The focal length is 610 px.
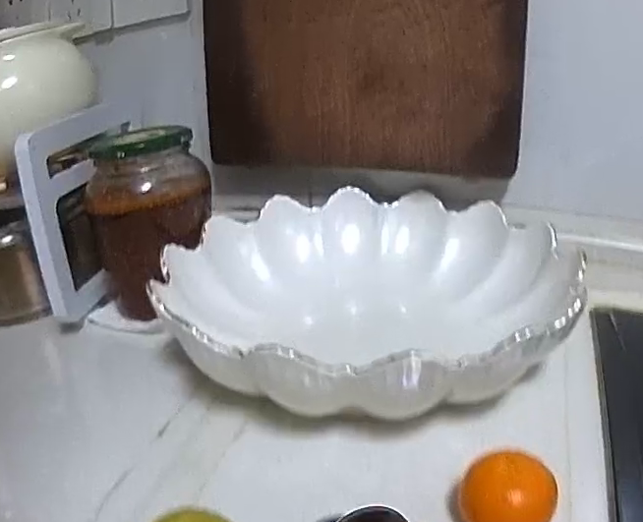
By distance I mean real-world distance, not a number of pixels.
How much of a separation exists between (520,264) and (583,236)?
95mm

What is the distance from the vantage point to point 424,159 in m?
0.49

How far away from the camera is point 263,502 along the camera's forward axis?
0.935 feet

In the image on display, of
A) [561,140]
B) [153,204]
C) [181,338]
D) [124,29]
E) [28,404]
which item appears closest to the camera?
[181,338]

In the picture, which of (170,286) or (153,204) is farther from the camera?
(153,204)

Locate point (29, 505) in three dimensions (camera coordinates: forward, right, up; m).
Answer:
(0.291, -0.167, -0.126)

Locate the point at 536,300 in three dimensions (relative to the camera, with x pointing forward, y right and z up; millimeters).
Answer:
(406, 149, -24)

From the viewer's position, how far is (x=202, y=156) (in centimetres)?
58.8

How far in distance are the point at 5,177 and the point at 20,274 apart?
8.8 cm

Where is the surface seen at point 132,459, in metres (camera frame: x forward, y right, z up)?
(0.324, -0.111, -0.109)

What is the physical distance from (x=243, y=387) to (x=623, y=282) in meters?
0.34

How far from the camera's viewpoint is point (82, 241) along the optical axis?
485mm

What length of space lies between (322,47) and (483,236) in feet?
0.67

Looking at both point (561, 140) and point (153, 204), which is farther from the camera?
point (561, 140)

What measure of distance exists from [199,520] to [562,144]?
0.41 m

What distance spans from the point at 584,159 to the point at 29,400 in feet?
1.55

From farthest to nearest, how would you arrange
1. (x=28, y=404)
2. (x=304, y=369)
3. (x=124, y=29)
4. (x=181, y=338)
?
(x=124, y=29) > (x=28, y=404) > (x=181, y=338) > (x=304, y=369)

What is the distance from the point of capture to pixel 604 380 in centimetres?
35.7

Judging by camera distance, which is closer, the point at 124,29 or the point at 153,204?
the point at 153,204

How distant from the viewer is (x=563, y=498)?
267mm

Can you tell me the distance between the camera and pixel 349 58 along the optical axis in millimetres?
479

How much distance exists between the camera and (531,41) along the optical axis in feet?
1.49

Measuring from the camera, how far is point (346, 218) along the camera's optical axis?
0.52 meters
